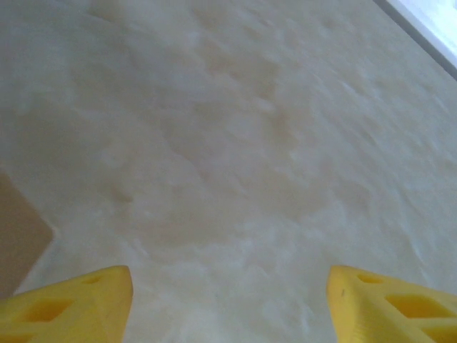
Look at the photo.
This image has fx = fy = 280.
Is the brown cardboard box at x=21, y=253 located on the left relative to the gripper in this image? Yes
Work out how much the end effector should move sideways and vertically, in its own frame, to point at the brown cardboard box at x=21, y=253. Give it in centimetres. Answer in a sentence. Shift 11.2 centimetres left and 3.1 centimetres down.
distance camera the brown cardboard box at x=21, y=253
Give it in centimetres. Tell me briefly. Looks like 15.0 centimetres.
